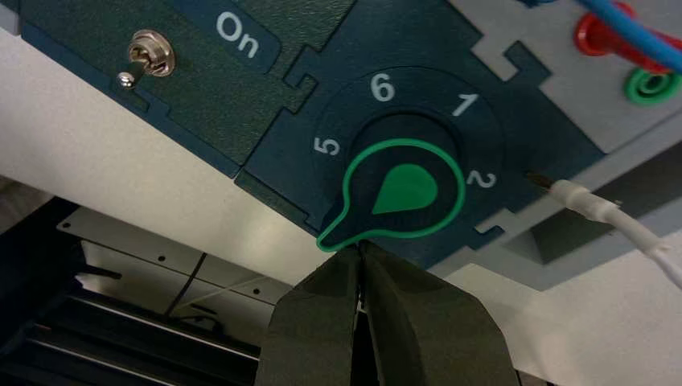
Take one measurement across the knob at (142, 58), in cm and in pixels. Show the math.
Actual size ≈ 1.5 cm
Edge pixels: (134, 34), (148, 74)
Apparent size = √((148 - 134)² + (74 - 34)²) = 42 px
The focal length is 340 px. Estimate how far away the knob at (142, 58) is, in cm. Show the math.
Distance from the camera = focal length · actual size / apparent size = 340 · 1.5 / 42 = 12.1 cm
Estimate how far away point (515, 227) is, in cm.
14.3
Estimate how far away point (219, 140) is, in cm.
14.5
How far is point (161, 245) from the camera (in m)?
0.494
